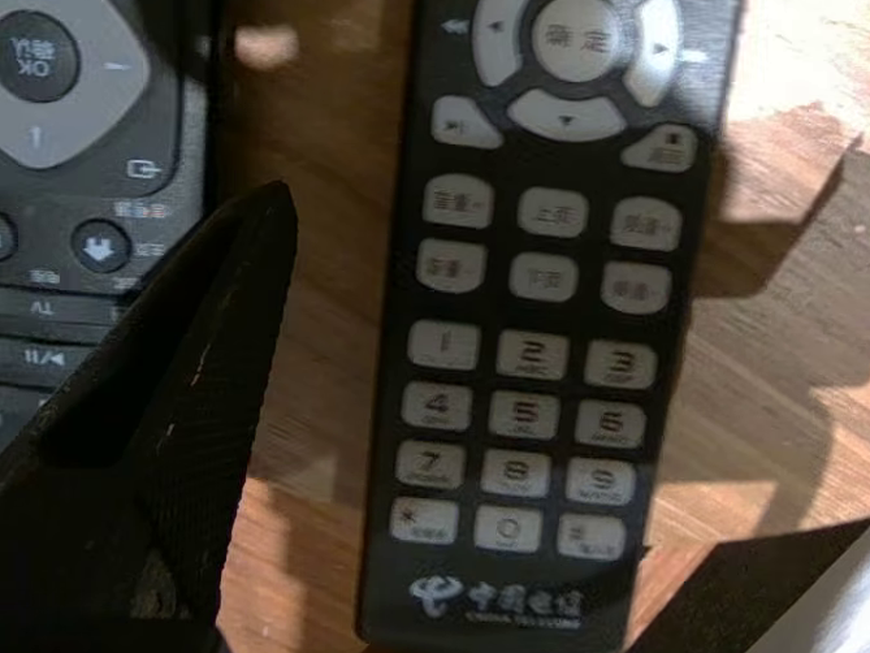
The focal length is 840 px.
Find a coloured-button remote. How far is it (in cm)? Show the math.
Location: (544, 269)
Endpoints: (397, 179), (706, 214)
Size in pixels = sqrt((706 - 397)^2 + (214 - 179)^2) = 311 px
Physical size: about 4.7 cm
Depth = focal length * physical size / size in pixels = 840 * 4.7 / 311 = 12.7 cm
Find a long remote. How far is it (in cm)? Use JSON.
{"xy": [31, 63], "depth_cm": 11.9}
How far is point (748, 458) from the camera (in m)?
0.16
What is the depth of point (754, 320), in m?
0.15
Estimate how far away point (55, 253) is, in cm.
12.9
